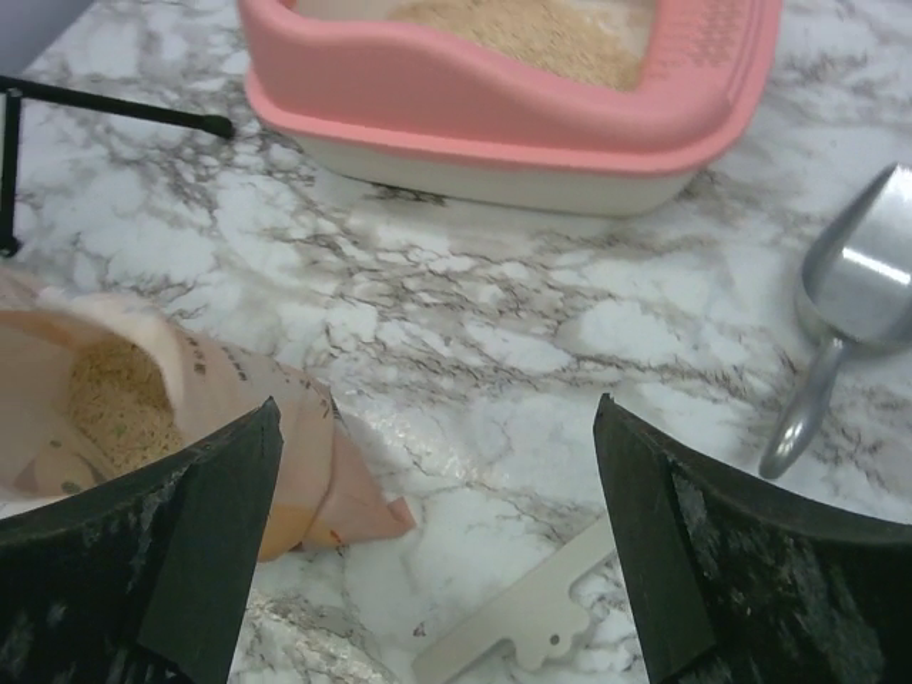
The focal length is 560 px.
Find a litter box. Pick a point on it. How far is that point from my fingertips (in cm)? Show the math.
Where the fingertips would meet: pixel (436, 419), depth ~ 14.9 cm
Litter box: pixel (394, 103), depth ~ 35.1 cm
Ahead = object depth - fingertip depth = 35.1 - 14.9 = 20.2 cm
Right of the fingertips ~ -3.5 cm
Down from the fingertips ~ -17.2 cm
Total distance = sqrt(ahead**2 + right**2 + down**2) = sqrt(20.2**2 + (-3.5)**2 + (-17.2)**2) = 26.8 cm
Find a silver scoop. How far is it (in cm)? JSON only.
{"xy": [852, 298], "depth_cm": 35.3}
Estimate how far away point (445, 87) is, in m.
0.330
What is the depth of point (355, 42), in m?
0.325
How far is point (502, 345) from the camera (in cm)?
38.7
